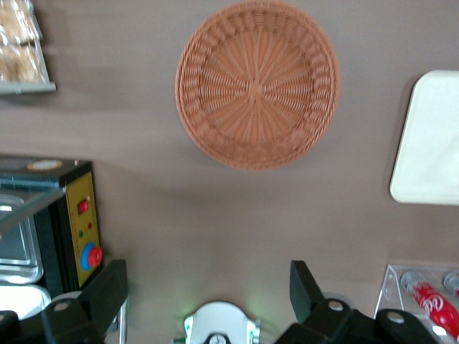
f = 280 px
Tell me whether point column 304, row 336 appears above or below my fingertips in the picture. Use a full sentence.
In the picture, point column 304, row 336 is below the fingertips.
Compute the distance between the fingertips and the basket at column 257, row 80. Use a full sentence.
The gap from the gripper tips to the basket is around 17.3 inches.
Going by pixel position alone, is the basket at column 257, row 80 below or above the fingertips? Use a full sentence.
The basket at column 257, row 80 appears above the fingertips in the 2D image.
